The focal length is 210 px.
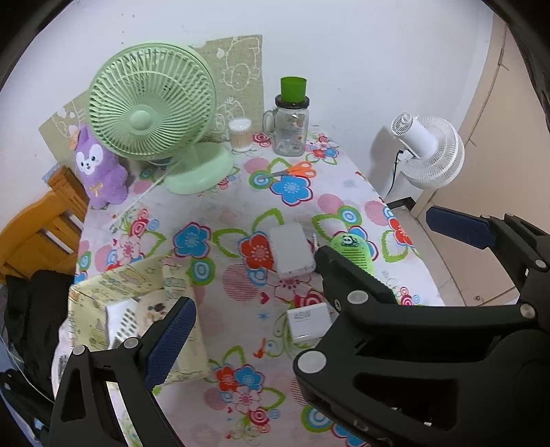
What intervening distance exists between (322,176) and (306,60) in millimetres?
318

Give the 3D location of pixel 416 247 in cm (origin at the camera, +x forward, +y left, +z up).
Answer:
(117.9, -92.5, -4.8)

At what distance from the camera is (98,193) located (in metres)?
0.361

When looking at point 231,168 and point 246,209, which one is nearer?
point 246,209

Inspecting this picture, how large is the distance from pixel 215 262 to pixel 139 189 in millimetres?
305

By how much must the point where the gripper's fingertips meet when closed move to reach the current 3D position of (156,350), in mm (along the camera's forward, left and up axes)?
(-61, 50, -11)

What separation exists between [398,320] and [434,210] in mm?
114

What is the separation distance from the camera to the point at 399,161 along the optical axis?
1.977ft

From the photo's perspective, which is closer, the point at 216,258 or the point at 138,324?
the point at 138,324

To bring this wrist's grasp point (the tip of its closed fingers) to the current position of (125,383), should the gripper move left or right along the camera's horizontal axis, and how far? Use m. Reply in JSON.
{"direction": "left", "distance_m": 0.054}

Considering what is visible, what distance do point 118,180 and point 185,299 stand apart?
0.455 meters

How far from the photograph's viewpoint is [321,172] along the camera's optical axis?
1.472ft

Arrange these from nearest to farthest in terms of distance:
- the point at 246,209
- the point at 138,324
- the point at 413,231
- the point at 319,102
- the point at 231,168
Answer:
the point at 138,324 < the point at 246,209 < the point at 231,168 < the point at 319,102 < the point at 413,231

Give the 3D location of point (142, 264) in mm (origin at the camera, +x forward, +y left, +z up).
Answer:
(232, 174, -31)

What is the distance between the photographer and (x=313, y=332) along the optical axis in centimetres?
25.8

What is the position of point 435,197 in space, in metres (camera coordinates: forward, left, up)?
(1.053, -1.011, 0.270)

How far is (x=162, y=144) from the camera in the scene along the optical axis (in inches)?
10.56

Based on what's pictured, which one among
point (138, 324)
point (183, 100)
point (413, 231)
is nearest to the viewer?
point (183, 100)

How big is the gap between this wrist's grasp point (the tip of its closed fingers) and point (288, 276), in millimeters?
177

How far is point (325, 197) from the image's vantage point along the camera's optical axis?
40.8cm

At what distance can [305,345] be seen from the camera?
0.895 feet

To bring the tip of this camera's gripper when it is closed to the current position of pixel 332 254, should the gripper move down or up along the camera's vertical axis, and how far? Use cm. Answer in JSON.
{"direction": "up", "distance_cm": 2.8}

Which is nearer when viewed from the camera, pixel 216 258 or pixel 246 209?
pixel 216 258

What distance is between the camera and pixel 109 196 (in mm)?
381

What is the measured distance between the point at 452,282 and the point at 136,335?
63.61 inches

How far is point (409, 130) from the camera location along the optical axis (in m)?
0.483

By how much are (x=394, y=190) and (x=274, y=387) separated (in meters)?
1.260
